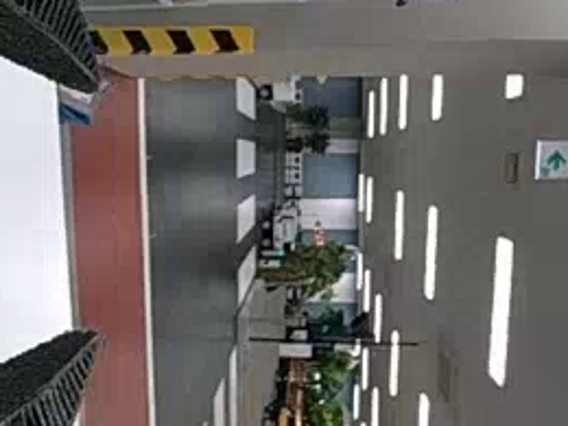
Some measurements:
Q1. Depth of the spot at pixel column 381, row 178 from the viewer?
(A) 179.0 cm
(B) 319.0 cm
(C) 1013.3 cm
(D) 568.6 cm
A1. C

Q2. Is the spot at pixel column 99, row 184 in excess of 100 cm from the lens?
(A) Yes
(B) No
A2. A

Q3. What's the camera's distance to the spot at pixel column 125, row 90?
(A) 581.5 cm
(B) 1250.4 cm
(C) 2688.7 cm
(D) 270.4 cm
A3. D

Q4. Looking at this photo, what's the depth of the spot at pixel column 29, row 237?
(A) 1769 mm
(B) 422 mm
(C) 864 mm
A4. B

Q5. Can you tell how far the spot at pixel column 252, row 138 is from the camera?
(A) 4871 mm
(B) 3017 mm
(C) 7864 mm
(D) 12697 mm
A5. C

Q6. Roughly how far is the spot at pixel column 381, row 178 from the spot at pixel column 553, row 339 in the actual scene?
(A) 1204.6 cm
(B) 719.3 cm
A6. B

